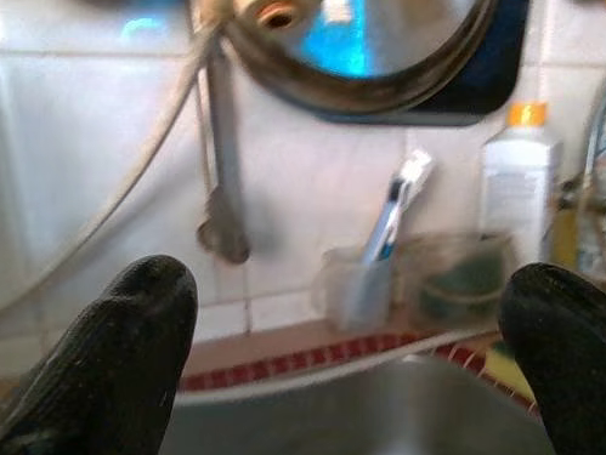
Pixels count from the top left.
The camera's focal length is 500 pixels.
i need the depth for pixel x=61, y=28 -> About 40.1 cm.
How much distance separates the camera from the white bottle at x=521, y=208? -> 50.3 cm.
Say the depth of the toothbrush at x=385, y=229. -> Estimated at 46.3 cm.
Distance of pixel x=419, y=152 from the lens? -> Pixel x=419, y=152 sits about 45.5 cm away.
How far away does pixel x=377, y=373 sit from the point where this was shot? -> I'd estimate 45.8 cm.
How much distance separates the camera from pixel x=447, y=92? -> I'd say 49.2 cm.
